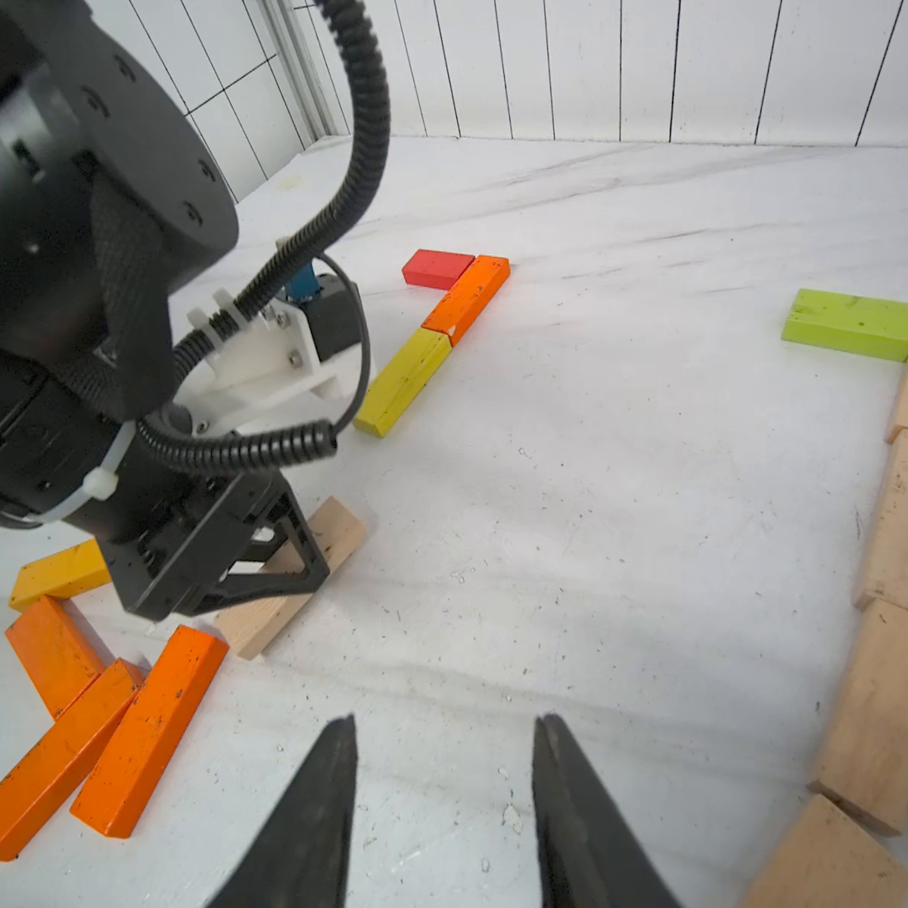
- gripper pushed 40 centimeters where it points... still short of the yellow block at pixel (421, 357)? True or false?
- false
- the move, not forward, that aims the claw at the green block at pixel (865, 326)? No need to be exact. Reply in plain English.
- Move 23 centimeters to the right and 2 centimeters up.
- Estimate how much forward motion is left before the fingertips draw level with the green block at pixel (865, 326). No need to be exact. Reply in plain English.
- Approx. 22 centimeters.
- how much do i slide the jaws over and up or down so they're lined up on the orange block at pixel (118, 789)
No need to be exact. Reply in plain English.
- I'd say 15 centimeters to the left and 15 centimeters down.
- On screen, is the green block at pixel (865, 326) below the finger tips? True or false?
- False.
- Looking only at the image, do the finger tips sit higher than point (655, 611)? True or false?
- False.
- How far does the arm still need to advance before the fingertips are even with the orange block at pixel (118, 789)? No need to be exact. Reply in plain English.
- Estimated 9 centimeters.
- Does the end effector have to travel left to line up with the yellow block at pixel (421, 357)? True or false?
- true
